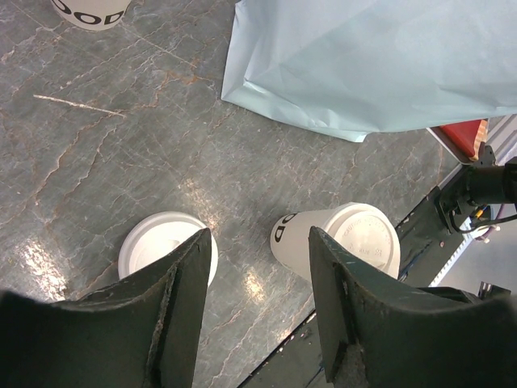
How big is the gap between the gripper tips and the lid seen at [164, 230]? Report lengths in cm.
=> 15.5 cm
